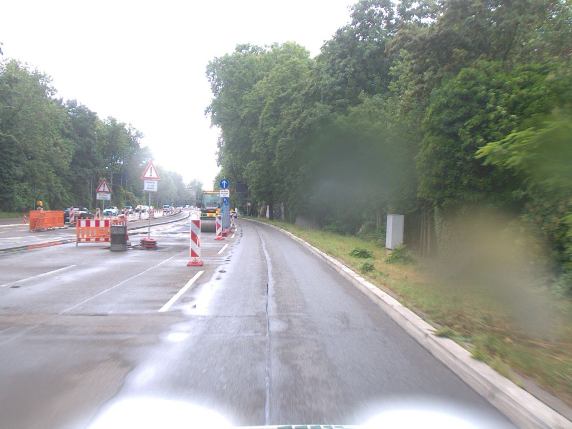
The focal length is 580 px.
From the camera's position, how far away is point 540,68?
14.6 m

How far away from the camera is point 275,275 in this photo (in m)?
13.8

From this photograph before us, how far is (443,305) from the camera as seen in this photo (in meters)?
8.05

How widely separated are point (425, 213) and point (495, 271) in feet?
16.0

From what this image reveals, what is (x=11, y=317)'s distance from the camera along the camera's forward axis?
26.5 ft

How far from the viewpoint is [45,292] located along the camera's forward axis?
1034 cm

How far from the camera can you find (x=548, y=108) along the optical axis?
13.3 meters

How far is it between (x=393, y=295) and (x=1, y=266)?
33.0ft

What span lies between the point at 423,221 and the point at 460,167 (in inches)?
272

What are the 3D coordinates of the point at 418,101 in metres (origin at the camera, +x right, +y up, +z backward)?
(5.02, 4.07, -21.72)

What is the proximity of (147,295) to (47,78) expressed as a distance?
5261cm

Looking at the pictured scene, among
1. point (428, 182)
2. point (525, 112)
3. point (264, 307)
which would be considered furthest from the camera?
point (428, 182)

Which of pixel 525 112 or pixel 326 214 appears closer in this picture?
pixel 525 112

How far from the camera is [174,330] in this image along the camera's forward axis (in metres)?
7.44

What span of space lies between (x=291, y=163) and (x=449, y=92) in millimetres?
36805

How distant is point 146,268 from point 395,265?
6.74 meters

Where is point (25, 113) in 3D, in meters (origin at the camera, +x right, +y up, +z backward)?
(-28.79, 10.72, -64.20)

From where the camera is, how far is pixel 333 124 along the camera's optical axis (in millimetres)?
43555

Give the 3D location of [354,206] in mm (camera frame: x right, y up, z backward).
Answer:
(4041, 474, -34113)

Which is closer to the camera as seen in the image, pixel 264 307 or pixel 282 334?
pixel 282 334

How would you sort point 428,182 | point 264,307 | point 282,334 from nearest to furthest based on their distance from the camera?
point 282,334
point 264,307
point 428,182

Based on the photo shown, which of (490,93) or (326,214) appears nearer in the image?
(490,93)

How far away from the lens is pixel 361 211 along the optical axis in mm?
33659
